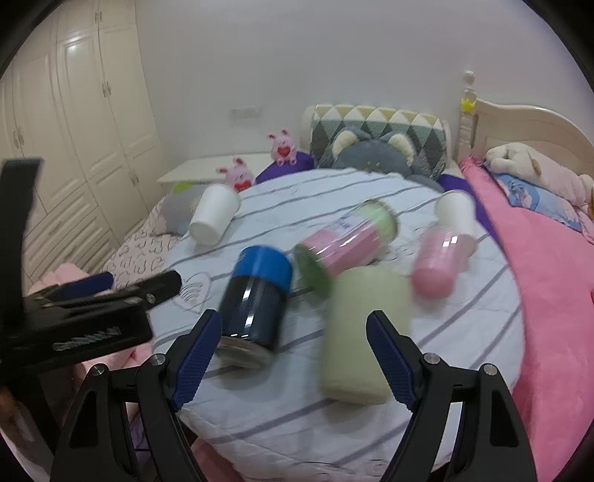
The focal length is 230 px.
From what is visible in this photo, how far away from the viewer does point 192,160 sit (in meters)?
1.62

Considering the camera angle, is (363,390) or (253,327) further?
(253,327)

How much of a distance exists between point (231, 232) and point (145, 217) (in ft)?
5.93

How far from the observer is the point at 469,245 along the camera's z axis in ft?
0.81

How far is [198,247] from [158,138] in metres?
1.93

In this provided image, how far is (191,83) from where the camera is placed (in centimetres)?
117.9

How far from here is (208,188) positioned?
14.21 inches

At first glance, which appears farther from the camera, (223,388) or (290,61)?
(290,61)

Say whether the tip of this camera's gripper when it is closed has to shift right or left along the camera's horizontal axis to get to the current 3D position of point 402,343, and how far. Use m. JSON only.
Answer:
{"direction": "right", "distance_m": 0.044}

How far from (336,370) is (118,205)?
77.25 inches

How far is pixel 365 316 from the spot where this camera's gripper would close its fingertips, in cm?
6.3

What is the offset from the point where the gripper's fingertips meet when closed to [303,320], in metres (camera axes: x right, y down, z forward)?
(0.009, 0.035, 0.109)

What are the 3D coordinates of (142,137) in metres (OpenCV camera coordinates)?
(-1.273, -0.988, 1.443)

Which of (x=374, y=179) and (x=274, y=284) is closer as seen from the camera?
(x=274, y=284)

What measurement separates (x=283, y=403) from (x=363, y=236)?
0.19 m

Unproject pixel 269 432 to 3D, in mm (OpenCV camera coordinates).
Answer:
(-20, 153, 152)

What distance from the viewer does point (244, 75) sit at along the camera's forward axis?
106.4cm

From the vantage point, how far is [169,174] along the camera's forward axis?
146.0 centimetres

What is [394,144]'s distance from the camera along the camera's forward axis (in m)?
0.83

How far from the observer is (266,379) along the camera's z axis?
19.1 cm

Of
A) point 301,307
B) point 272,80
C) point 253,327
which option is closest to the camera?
point 253,327

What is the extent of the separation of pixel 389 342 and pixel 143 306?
0.11m

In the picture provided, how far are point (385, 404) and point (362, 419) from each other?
0.02 meters

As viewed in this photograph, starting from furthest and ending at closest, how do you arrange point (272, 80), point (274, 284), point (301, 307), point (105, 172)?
point (105, 172), point (272, 80), point (301, 307), point (274, 284)

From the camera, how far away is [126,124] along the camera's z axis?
1.25 m

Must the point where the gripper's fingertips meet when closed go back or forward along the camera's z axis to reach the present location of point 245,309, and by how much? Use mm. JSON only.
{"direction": "forward", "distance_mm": 57}

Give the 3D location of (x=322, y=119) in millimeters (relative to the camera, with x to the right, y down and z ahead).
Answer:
(145, -665, 988)
